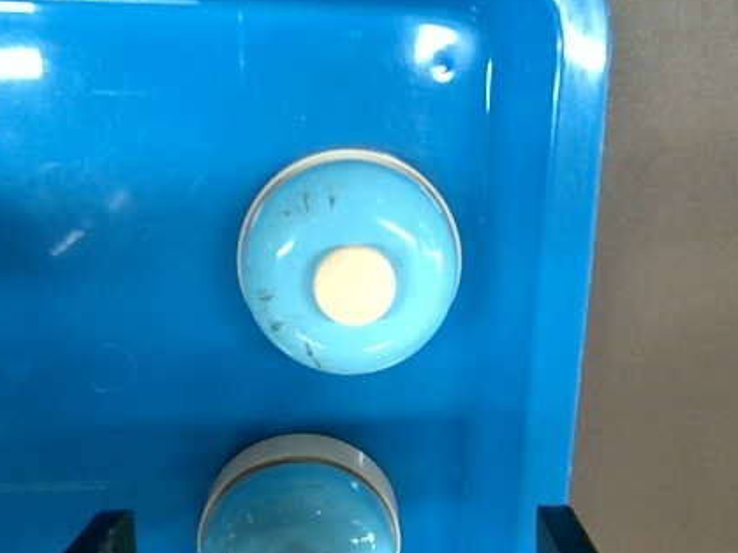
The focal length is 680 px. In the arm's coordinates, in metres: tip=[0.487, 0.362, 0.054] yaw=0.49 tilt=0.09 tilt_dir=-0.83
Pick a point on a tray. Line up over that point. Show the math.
Tray: at (73, 62)
Going straight down, the gripper lands at: (341, 424)
Offset right in the image ~ -0.072 m
Offset up in the image ~ 0.112 m
Image right, in the arm's axes = (cos(yaw), sin(yaw)) = (cos(0.49), sin(0.49)) = (0.882, 0.471)
Image up, in the arm's axes = (-sin(yaw), cos(yaw)) = (-0.471, 0.882)
Move = offset right * image right + offset up * image up = -0.072 * (0.882, 0.471) + 0.112 * (-0.471, 0.882) = (-0.116, 0.065) m
Target = tip + move = (0.487, 0.362) + (-0.116, 0.065) = (0.371, 0.427) m
Distance to move = sqrt((-0.116)**2 + 0.065**2) = 0.133 m
Lined up to begin with (within 0.02 m)? 0.133 >= 0.02, so no
